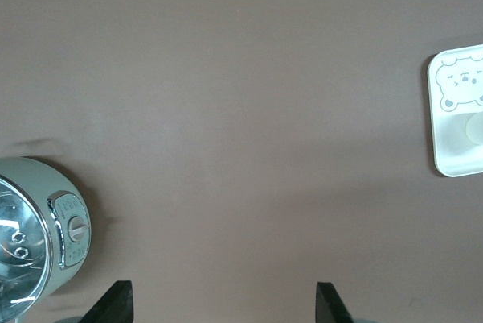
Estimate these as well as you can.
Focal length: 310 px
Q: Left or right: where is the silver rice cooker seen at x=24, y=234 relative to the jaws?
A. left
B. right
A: A.
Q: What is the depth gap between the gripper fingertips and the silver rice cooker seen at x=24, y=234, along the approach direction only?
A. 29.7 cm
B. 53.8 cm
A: A.
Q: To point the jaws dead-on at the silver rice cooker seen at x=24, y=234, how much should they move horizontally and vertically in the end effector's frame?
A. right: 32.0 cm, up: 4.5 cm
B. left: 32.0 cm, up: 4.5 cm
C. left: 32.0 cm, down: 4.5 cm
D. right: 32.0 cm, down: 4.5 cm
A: C.
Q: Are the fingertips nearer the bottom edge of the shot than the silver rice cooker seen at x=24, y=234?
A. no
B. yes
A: B.
